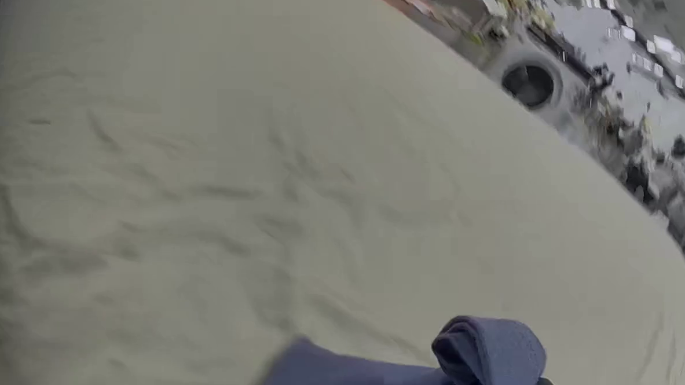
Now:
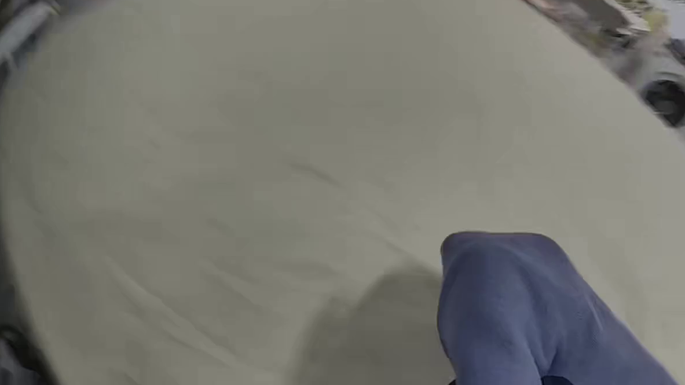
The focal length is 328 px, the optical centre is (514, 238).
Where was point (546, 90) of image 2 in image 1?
[316, 30]
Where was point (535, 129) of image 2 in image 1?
[273, 49]
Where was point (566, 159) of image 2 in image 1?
[294, 69]
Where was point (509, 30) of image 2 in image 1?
out of view
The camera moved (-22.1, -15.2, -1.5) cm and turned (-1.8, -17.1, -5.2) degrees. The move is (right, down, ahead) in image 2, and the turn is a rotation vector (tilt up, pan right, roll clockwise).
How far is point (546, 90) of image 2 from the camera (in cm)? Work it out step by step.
In image 1: (316, 30)
Lens distortion: too large to triangulate
Estimated depth ~ 50.2 cm
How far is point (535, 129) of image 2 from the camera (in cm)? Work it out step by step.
In image 1: (273, 49)
Lens distortion: too large to triangulate
Estimated depth ~ 39.9 cm
